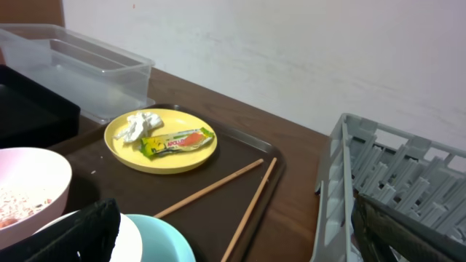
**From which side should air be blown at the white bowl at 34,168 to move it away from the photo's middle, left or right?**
right

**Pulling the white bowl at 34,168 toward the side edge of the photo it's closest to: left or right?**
left

